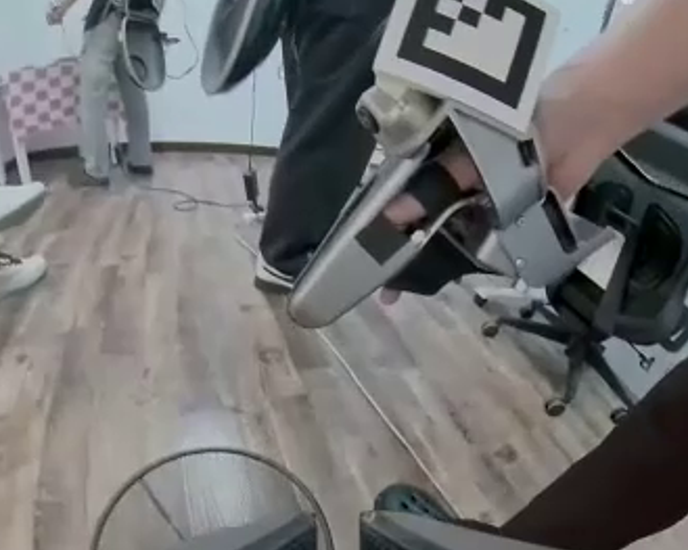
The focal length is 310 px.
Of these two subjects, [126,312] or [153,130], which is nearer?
[126,312]

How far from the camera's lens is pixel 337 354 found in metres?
0.87

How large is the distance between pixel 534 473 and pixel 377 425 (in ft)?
1.48

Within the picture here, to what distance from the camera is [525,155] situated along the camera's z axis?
12.4 cm

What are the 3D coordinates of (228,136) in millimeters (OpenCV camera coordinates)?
(-1013, -1285, 2790)

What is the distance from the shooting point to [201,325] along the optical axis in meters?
0.84

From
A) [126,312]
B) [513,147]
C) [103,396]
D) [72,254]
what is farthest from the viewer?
[72,254]

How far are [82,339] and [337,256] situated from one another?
0.89 metres

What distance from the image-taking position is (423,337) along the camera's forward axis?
1043 mm

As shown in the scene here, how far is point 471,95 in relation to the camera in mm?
118

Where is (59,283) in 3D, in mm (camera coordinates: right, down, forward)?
(-954, -29, 863)

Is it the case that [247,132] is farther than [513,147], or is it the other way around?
[247,132]

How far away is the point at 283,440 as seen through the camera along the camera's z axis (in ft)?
1.93

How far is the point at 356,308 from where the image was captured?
1.10m

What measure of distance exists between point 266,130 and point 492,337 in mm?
2677

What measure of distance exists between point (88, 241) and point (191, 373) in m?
0.91

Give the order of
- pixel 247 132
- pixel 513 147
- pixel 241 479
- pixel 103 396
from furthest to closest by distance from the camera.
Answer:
pixel 247 132 > pixel 103 396 > pixel 241 479 > pixel 513 147

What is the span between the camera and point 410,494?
0.48m

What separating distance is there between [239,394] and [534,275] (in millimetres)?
671

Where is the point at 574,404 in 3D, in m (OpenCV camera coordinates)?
(0.837, 0.418, 0.920)

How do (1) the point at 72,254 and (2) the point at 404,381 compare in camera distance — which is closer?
(2) the point at 404,381

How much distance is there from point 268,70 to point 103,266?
2355mm

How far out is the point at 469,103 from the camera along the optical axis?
118 millimetres
